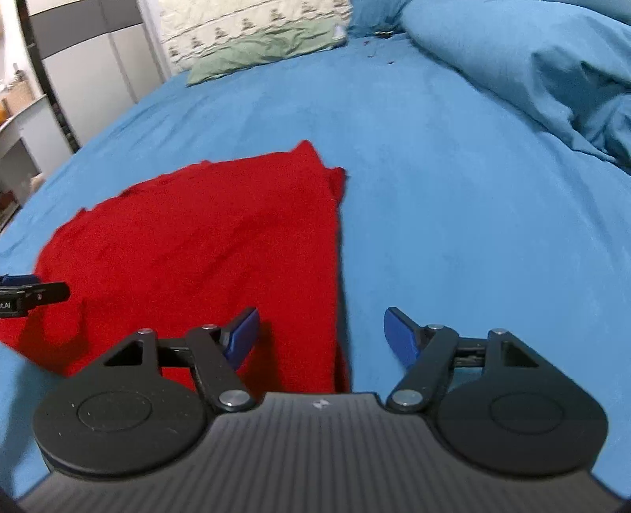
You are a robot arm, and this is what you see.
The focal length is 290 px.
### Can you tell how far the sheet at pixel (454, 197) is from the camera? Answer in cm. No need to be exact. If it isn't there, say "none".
23 centimeters

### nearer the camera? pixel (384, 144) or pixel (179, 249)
pixel (179, 249)

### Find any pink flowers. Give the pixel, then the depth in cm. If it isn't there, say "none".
none

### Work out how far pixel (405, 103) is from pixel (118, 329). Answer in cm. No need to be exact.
45 centimeters

